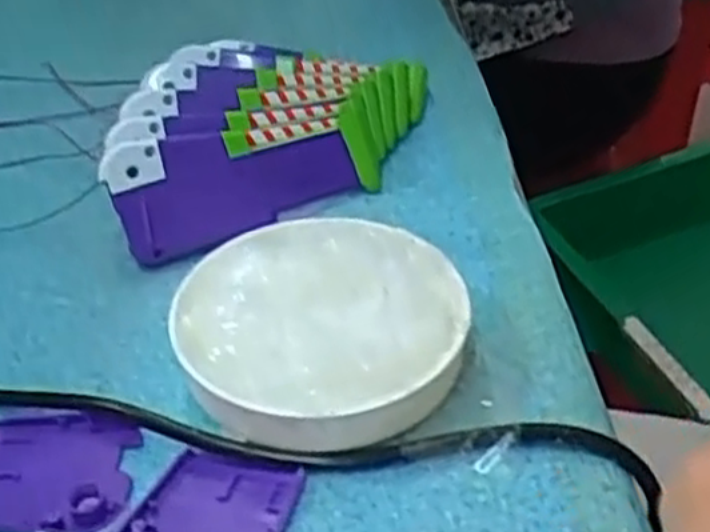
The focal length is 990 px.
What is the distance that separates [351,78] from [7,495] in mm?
259

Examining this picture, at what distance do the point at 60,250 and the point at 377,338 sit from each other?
0.168 metres

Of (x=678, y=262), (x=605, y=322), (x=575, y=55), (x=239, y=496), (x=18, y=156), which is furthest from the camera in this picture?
(x=678, y=262)

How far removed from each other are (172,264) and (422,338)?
0.130m

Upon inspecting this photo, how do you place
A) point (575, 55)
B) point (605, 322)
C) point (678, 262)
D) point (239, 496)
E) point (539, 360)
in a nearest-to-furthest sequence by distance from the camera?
point (239, 496), point (539, 360), point (605, 322), point (575, 55), point (678, 262)

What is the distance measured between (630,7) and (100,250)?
52.3 cm

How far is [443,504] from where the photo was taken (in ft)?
1.066

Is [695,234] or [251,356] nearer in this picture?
[251,356]

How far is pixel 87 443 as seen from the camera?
1.157ft

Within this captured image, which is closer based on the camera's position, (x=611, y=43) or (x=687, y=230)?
(x=611, y=43)

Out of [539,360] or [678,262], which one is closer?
[539,360]

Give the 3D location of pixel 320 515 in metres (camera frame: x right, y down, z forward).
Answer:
(-0.011, 0.081, 0.323)

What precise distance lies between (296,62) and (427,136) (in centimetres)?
7.5

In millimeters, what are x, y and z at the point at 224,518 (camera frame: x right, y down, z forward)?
(-42, 82, 324)

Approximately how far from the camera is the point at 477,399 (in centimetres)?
35.5

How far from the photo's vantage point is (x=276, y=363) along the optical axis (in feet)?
1.106

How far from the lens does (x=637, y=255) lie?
0.872 metres

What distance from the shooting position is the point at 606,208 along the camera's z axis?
827 millimetres

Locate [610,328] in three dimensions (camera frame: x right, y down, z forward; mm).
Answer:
(176, 43, 690)

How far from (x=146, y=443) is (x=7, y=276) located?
0.404ft

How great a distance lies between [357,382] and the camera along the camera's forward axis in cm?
33.3

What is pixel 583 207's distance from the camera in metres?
0.815

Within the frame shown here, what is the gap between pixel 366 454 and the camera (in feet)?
1.108
